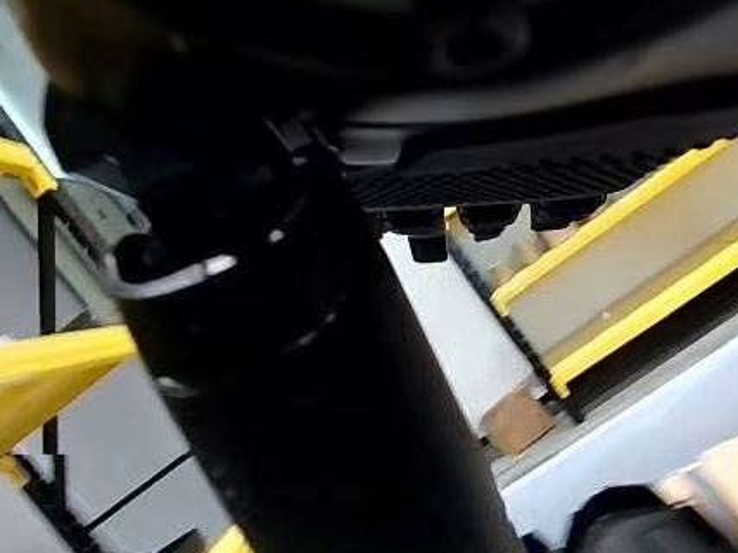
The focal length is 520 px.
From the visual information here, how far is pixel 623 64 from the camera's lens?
0.181 ft

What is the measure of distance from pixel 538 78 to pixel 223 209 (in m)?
0.04

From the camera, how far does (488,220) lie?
0.11 metres

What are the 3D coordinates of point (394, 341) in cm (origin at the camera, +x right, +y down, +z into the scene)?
(0.3, 0.8, 6.2)

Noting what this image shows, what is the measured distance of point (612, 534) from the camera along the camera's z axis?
40.5 cm

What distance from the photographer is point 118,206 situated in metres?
0.07

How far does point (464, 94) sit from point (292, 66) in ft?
0.06

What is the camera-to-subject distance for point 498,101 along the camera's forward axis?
60 mm

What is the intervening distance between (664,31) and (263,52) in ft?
0.13

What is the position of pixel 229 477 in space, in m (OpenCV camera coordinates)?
(-0.017, 0.025, 0.064)

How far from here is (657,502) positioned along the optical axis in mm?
415

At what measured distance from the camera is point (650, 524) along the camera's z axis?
0.39m

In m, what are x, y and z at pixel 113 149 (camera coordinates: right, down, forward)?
(-0.027, -0.013, 0.061)

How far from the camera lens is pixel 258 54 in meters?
0.06

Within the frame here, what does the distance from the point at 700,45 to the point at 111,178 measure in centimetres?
6.5

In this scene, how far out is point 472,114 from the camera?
0.06 metres

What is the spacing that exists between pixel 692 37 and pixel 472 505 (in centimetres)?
6.2
